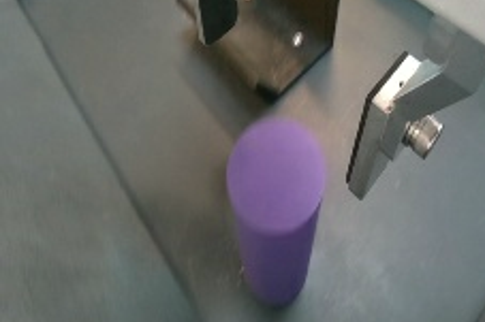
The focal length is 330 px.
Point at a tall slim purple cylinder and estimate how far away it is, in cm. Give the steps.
Position in the image: (276, 169)
Edge pixels: (236, 212), (317, 212)
Span in the image = 317 - 236 = 81 px
Real span ≈ 3.9 cm
Depth = focal length · real span / span in the image = 330 · 3.9 / 81 = 15.9 cm
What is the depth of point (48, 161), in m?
0.241
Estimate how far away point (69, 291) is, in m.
0.187
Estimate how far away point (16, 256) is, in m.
0.183
